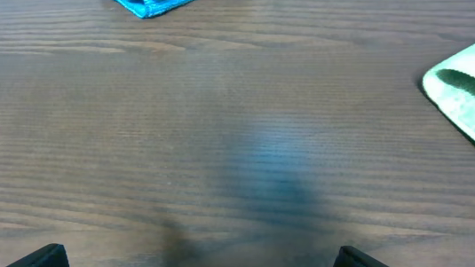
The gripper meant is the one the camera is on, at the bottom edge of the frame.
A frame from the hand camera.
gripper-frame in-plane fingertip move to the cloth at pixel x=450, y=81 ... Right by 20 centimetres, up by 3 centimetres.
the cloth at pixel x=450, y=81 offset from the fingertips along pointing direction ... 16 centimetres.
